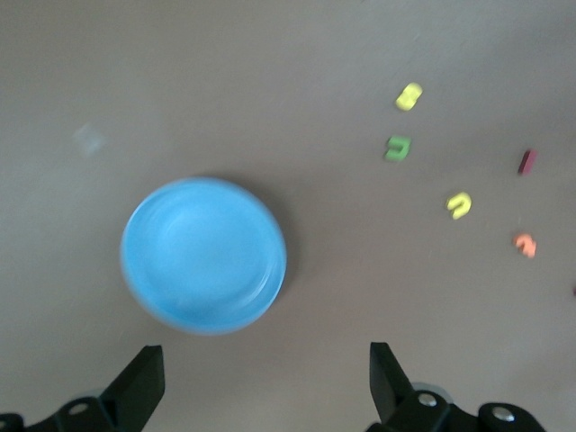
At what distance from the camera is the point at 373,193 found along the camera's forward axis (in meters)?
0.422

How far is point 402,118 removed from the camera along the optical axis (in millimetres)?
397

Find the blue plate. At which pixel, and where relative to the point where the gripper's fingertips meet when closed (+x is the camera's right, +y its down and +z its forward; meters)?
[203,255], offset (-0.100, -0.018, 0.279)

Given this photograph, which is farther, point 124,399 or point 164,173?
point 164,173

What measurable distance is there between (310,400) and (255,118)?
16.04 inches

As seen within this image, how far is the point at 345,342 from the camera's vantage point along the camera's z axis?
48.4cm

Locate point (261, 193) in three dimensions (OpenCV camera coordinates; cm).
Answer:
(-3.6, -3.3, 42.3)

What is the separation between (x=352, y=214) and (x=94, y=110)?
32.6cm

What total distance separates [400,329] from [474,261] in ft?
0.437

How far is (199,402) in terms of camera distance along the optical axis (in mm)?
517

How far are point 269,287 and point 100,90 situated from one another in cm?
30.3

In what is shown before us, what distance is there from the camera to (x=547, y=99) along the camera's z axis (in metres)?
0.390

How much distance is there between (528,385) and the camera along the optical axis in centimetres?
50.0

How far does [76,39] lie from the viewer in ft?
1.231

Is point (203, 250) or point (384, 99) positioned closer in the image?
point (384, 99)

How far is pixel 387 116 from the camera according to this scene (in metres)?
0.397

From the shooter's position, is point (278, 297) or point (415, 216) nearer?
point (415, 216)

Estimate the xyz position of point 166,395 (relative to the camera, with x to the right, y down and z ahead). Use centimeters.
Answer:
(-18.4, 26.0, 51.3)
